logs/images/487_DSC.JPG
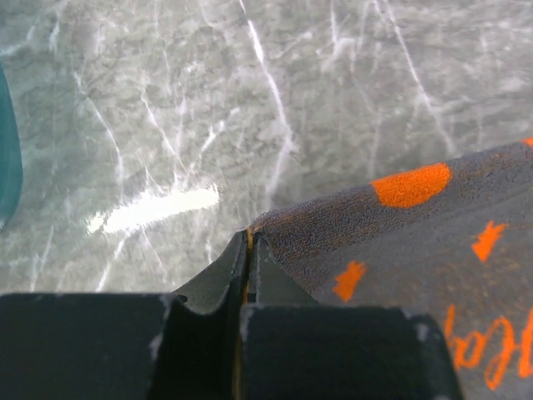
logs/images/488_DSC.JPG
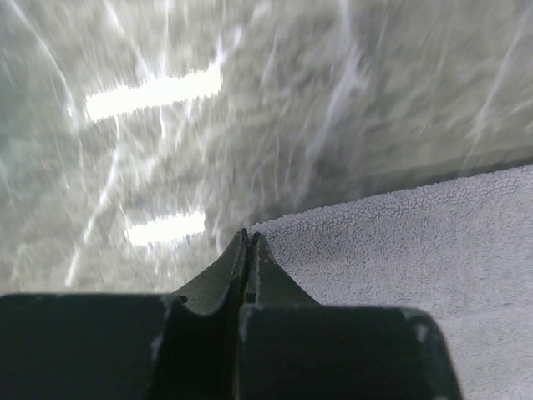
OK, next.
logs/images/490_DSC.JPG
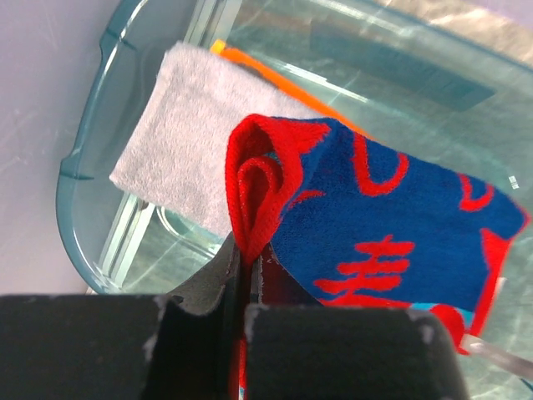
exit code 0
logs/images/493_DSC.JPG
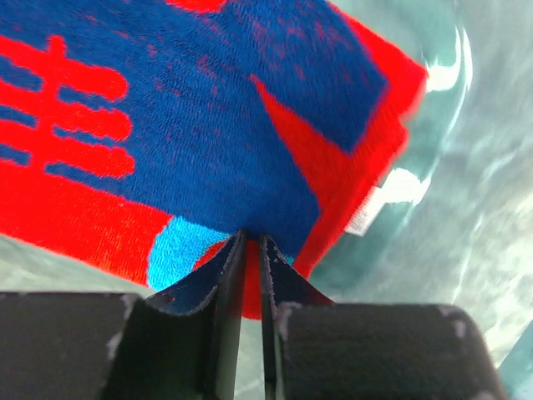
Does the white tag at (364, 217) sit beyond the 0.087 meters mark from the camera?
yes
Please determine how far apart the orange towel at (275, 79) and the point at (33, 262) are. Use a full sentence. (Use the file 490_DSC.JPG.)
The Euclidean distance from the orange towel at (275, 79) to the point at (33, 262) measures 0.247 meters.
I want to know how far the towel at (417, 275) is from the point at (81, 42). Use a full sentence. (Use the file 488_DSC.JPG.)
The distance from the towel at (417, 275) to the point at (81, 42) is 0.188 meters.
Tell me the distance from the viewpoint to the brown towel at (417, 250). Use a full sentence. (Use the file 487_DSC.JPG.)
The camera sees the brown towel at (417, 250) at a depth of 0.245 meters.
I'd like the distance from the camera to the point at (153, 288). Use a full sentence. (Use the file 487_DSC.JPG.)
From where the picture was taken, the point at (153, 288) is about 0.233 meters away.
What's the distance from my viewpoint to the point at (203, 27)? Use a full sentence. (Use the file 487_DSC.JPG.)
From where the picture was taken, the point at (203, 27) is about 0.239 meters away.
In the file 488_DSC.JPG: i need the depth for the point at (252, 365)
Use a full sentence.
The point at (252, 365) appears at a camera distance of 0.030 meters.
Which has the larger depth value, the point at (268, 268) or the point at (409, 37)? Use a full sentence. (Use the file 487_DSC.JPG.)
In terms of distance to the camera, between the point at (268, 268) and the point at (409, 37) the larger belongs to the point at (409, 37).
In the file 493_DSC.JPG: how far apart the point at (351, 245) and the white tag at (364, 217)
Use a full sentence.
The Euclidean distance from the point at (351, 245) to the white tag at (364, 217) measures 0.018 meters.
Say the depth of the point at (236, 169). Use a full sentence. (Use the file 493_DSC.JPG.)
Judging by eye, the point at (236, 169) is 0.147 meters from the camera.
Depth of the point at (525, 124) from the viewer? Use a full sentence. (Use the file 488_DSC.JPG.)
Looking through the camera, the point at (525, 124) is about 0.153 meters away.
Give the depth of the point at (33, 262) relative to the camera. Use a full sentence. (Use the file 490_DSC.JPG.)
In camera coordinates, the point at (33, 262) has a depth of 0.259 meters.
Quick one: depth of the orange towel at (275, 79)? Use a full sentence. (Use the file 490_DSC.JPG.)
The estimated depth of the orange towel at (275, 79) from the camera is 0.272 meters.
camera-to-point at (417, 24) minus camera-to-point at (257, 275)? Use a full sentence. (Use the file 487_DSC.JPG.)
Relative to the camera, the point at (417, 24) is deeper than the point at (257, 275) by 0.160 meters.
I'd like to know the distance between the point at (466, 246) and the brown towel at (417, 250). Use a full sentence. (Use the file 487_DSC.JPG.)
Measured point to point, the point at (466, 246) and the brown towel at (417, 250) are 0.041 meters apart.
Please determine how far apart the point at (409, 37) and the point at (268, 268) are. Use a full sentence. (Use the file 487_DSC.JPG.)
The estimated distance from the point at (268, 268) to the point at (409, 37) is 0.239 meters.
